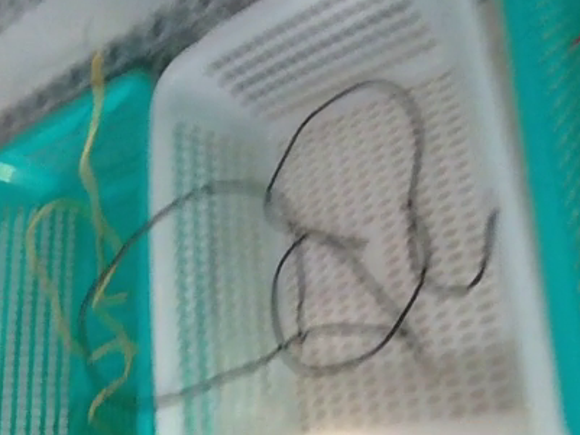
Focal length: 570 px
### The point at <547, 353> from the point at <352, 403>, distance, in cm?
19.3 cm

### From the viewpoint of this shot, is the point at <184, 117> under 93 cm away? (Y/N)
Y

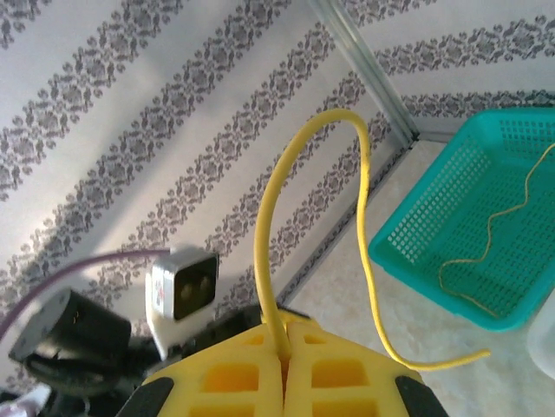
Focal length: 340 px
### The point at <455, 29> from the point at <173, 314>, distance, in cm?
64.1 cm

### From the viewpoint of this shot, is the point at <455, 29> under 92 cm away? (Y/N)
Y

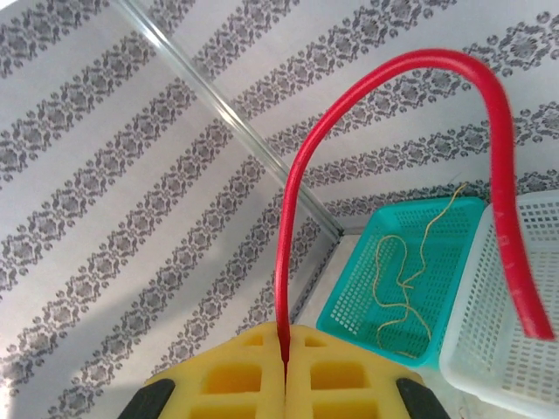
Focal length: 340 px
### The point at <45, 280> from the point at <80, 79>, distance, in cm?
42.2 cm

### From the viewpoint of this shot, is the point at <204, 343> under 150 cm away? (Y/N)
Y

